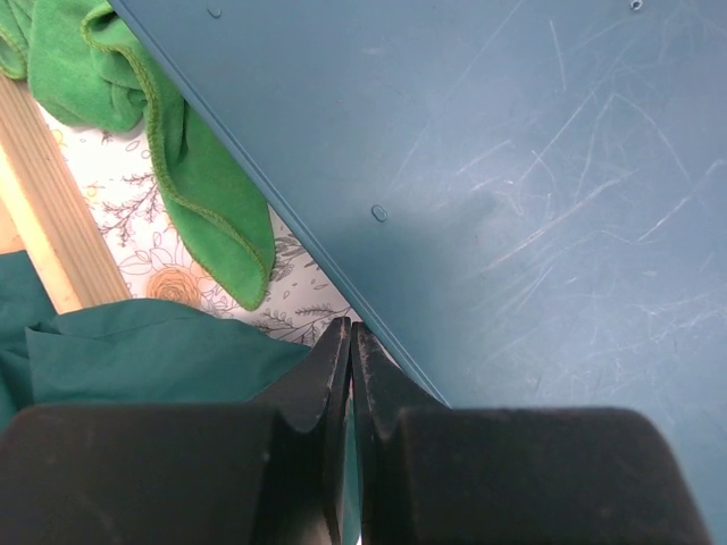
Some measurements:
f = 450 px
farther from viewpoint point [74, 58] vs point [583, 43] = point [74, 58]
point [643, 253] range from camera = 12.7 centimeters
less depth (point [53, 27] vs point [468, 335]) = point [468, 335]
